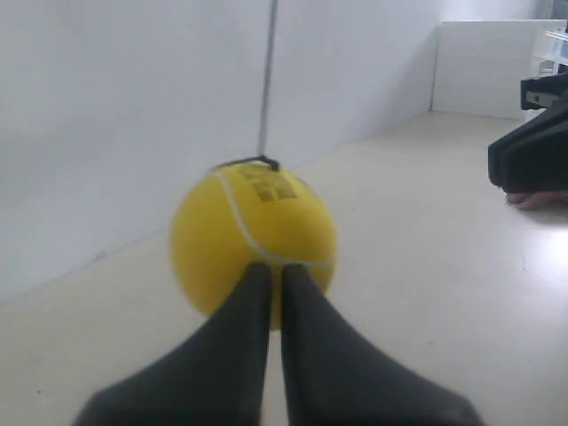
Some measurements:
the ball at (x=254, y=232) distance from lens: 5 inches
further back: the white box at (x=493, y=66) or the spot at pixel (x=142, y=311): the white box at (x=493, y=66)
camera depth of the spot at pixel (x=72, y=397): 13 inches
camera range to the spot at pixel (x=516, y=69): 42 inches
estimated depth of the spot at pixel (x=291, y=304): 4 inches
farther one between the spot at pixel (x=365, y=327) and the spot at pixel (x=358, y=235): the spot at pixel (x=358, y=235)
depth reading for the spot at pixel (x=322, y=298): 4 inches
